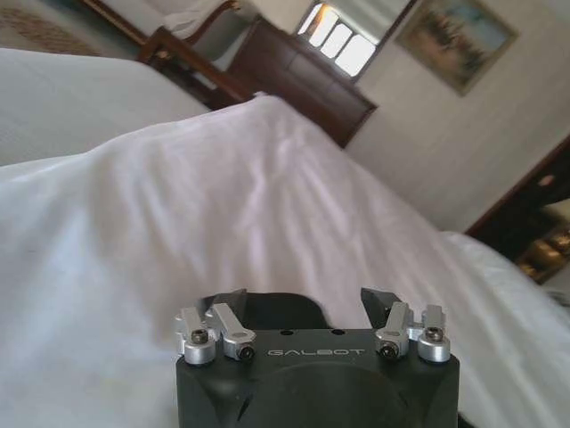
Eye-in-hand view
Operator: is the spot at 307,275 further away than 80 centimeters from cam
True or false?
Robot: false
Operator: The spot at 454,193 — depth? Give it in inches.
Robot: roughly 136.0 inches
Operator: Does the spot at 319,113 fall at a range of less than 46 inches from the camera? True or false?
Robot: false
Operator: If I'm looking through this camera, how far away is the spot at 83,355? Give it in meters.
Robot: roughly 0.195 meters
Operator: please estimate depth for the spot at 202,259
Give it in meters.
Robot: roughly 0.333 meters
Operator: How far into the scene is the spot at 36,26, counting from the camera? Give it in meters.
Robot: roughly 2.153 meters
